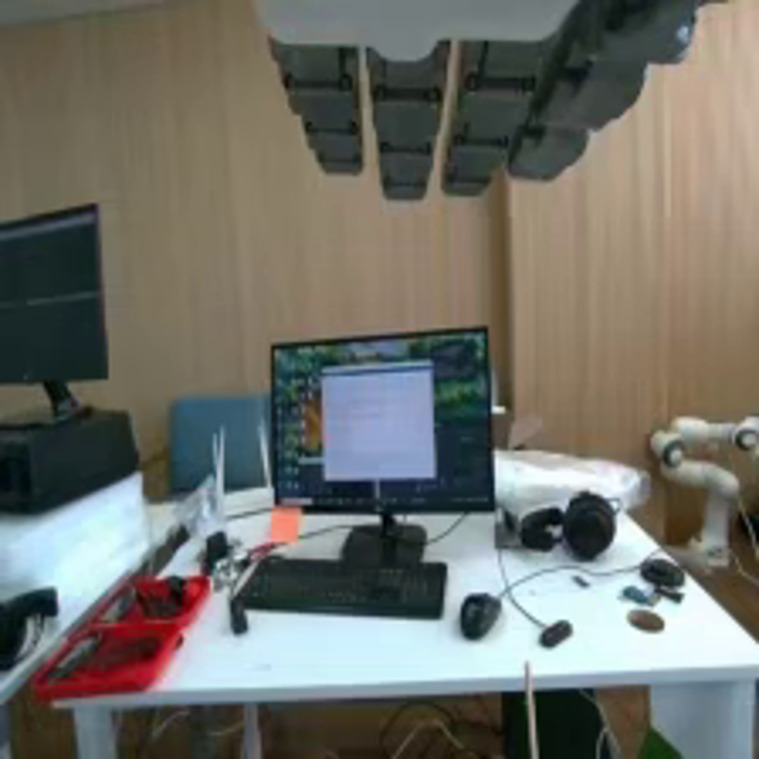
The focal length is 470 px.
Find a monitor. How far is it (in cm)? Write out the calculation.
Position in the image: (381, 425)
Opposite edges: (277, 451), (490, 441)
Size in pixels = √((490 - 277)² + (451 - 441)²) = 213 px
Real size ≈ 52.9 cm
Distance = focal length × real size / size in pixels = 470 × 52.9 / 213 = 116.7 cm
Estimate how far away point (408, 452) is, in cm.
111.3
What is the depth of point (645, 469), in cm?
262.8
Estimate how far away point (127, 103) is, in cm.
276.3
